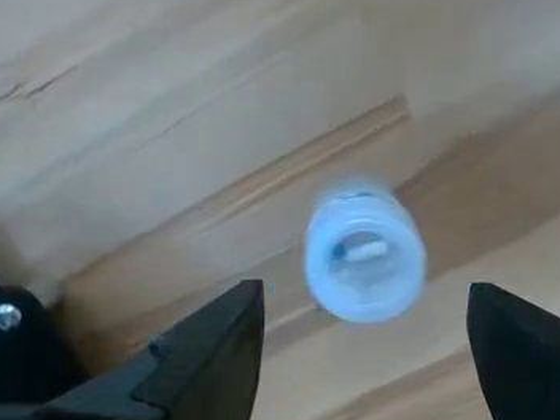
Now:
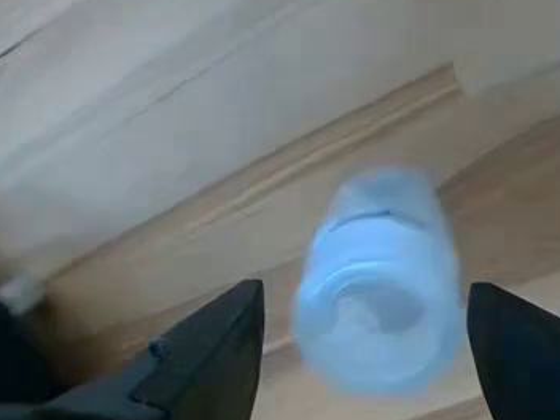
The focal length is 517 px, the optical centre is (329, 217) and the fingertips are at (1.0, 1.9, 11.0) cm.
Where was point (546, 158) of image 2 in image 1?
[472, 165]
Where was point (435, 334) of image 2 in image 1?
[405, 292]
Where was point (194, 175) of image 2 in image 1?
[197, 188]
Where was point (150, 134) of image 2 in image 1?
[160, 155]
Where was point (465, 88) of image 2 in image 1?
[412, 114]
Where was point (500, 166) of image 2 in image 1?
[439, 173]
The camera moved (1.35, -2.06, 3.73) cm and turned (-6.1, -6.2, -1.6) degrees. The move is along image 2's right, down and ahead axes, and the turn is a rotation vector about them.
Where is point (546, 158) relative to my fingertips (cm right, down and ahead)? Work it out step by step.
In image 1: (472, 165)
Lens distortion: small
With the camera's turn undone = (472, 165) rotated by (6.1, 6.2, 1.6) degrees = (540, 111)
Shift in y = 111 − 158 = -47 px
Pixels from centre = 111 − 217 = -106 px
Depth = (focal length × move down − pixels from centre × move ahead) ÷ shift = (517 × (-2.06) − (-106) × 3.73) ÷ (-47) = (-1065.02 − (-395.38)) ÷ (-47) = -669.64 ÷ (-47) = 14.2 cm
Right of the camera = (x − centre x) × depth ÷ focal length = (546 − 329) × 14.2 ÷ 517 = 6.0 cm
Down from the camera = (y − centre y) × depth ÷ focal length = (158 − 217) × 14.2 ÷ 517 = -1.6 cm
From the fingertips = (right, down, depth) − fingertips = (6.0, -1.6, 14.2) − (1.0, 1.9, 11.0) = (5.0, -3.5, 3.2) cm
Between the fingers? no
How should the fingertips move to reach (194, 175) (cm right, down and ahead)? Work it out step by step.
In image 1: (197, 188)
Lens distortion: small
With the camera's turn undone = (197, 188) rotated by (6.1, 6.2, 1.6) degrees = (256, 131)
Shift in x = 256 − 194 = 62 px
Pixels from centre = 256 − 329 = -73 px
Depth = (focal length × move right − pixels from centre × move ahead) ÷ shift = (517 × 1.35 − (-73) × 3.73) ÷ 62 = (697.95 − (-272.29)) ÷ 62 = 970.24 ÷ 62 = 15.6 cm
Right of the camera = (x − centre x) × depth ÷ focal length = (194 − 329) × 15.6 ÷ 517 = -4.1 cm
Down from the camera = (y − centre y) × depth ÷ focal length = (175 − 217) × 15.6 ÷ 517 = -1.3 cm
From the fingertips = (right, down, depth) − fingertips = (-4.1, -1.3, 15.6) − (1.0, 1.9, 11.0) = (-5.1, -3.2, 4.6) cm
Between the fingers? no
